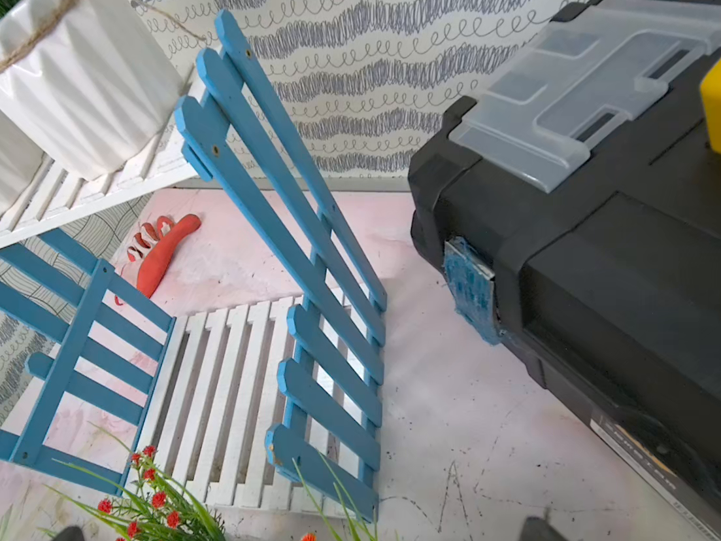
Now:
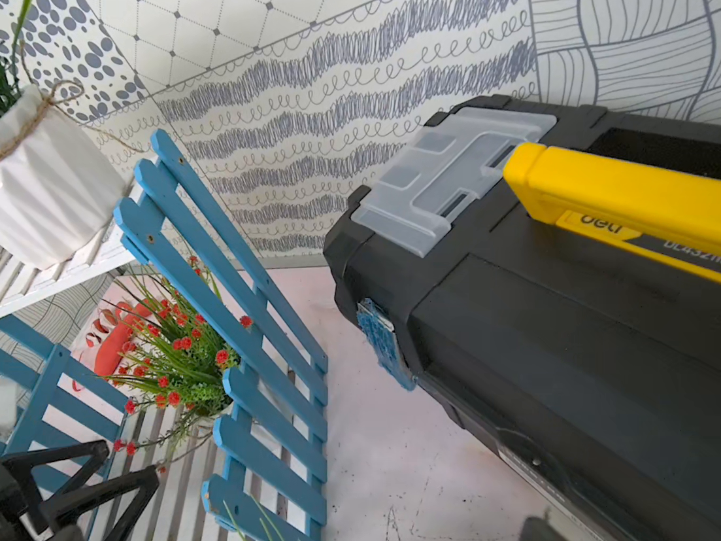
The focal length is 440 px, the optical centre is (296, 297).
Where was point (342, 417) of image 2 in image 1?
[402, 360]
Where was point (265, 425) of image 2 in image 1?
[325, 367]
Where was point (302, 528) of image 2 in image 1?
[355, 472]
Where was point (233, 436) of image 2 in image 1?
[295, 381]
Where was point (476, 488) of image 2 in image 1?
[553, 454]
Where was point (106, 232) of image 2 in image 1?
[162, 139]
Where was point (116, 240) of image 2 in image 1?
[175, 150]
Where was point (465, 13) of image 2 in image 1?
out of view
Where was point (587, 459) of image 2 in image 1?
out of view
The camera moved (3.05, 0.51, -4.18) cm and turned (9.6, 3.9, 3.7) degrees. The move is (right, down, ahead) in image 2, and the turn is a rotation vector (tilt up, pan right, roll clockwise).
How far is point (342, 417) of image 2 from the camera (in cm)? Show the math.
In image 1: (402, 360)
Lens distortion: small, but non-square pixels can throw off triangulation
Depth ≈ 45.4 cm
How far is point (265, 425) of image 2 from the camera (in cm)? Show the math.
In image 1: (325, 367)
Lens distortion: small, but non-square pixels can throw off triangulation
Depth ≈ 34.8 cm
